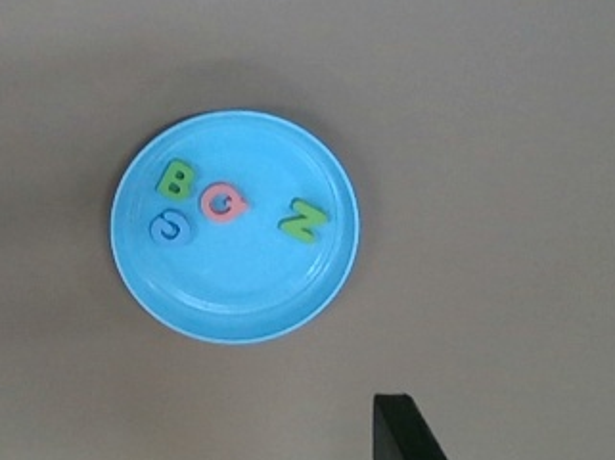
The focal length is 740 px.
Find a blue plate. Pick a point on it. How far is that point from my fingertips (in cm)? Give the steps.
Where the fingertips would meet: at (154, 409), depth ≈ 16.4 cm
Blue plate: at (238, 298), depth ≈ 62.3 cm
Ahead = object depth - fingertip depth = 62.3 - 16.4 = 45.9 cm
Right of the fingertips ≈ 4.0 cm
Down from the fingertips ≈ 7.4 cm
Distance = sqrt(ahead^2 + right^2 + down^2) = sqrt(45.9^2 + 4.0^2 + 7.4^2) = 46.7 cm
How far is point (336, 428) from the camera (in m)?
0.66
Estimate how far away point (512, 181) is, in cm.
60.2
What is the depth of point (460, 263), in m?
0.62
